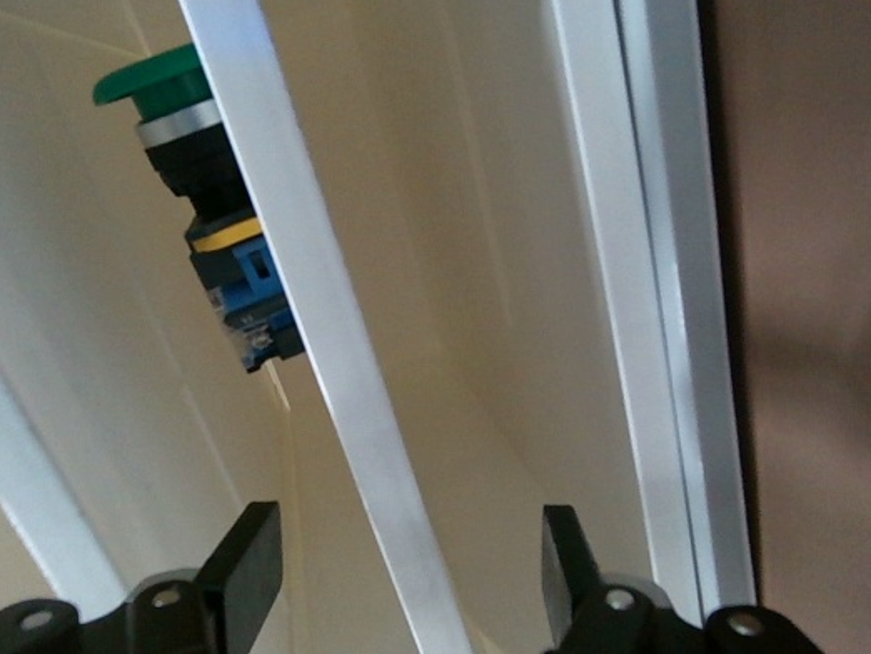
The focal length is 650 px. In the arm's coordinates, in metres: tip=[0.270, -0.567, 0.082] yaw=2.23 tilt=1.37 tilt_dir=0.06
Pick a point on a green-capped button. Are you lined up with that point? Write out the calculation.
Green-capped button: pixel (164, 85)
Where the gripper would land if lowered straight down: (635, 467)
Gap right in the image ≈ -0.100 m
Gap up in the image ≈ 0.075 m
Image right, in the arm's axes = (cos(yaw), sin(yaw)) = (cos(2.23), sin(2.23)) = (-0.612, 0.790)
Image up, in the arm's axes = (-sin(yaw), cos(yaw)) = (-0.790, -0.612)
Move = gap right × image right + gap up × image up = -0.100 × (-0.612, 0.790) + 0.075 × (-0.790, -0.612) = (0.002, -0.125) m
New position = tip + move = (0.270, -0.567) + (0.002, -0.125) = (0.272, -0.692) m
Distance to move = √(0.002² + (-0.125)²) = 0.125 m
Lined up (within 0.02 m)? 0.125 ≥ 0.02, so no
